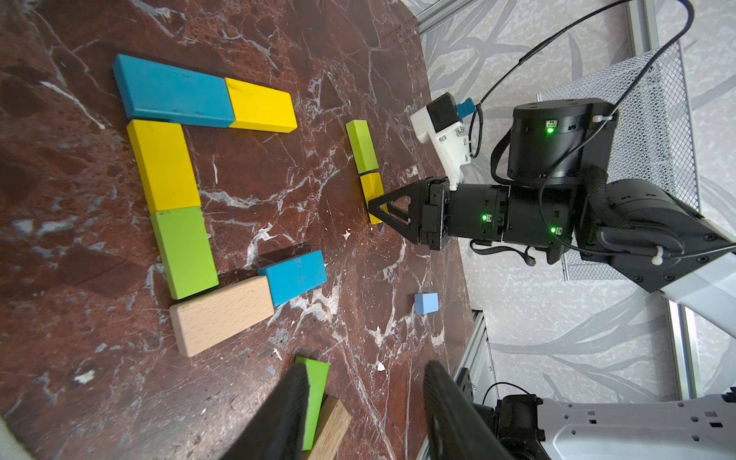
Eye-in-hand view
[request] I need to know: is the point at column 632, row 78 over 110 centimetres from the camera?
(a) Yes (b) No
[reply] b
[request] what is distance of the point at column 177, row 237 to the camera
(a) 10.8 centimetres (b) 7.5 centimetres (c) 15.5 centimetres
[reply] c
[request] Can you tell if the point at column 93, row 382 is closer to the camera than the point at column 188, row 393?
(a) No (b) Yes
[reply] b
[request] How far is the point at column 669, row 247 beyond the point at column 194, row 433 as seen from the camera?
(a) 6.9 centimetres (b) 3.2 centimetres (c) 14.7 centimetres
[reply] b
